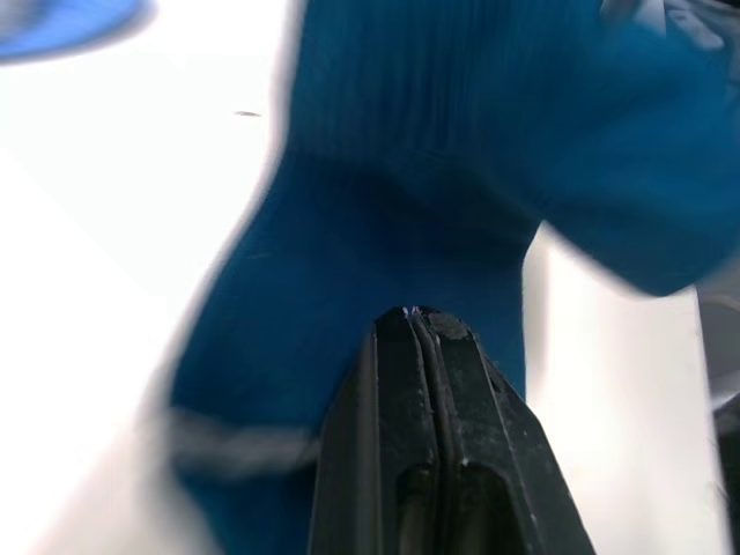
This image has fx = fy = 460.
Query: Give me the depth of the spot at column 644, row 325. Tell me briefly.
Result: 135 millimeters, roughly.
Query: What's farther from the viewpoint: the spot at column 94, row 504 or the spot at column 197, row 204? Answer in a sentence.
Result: I think the spot at column 197, row 204.
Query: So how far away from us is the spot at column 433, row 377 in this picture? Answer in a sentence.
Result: It's about 67 millimeters away.
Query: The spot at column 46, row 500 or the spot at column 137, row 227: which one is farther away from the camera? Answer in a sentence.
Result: That's the spot at column 137, row 227.
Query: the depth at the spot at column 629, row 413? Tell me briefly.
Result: Close to 118 millimeters.
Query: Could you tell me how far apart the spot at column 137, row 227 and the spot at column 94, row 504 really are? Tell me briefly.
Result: 74 millimeters
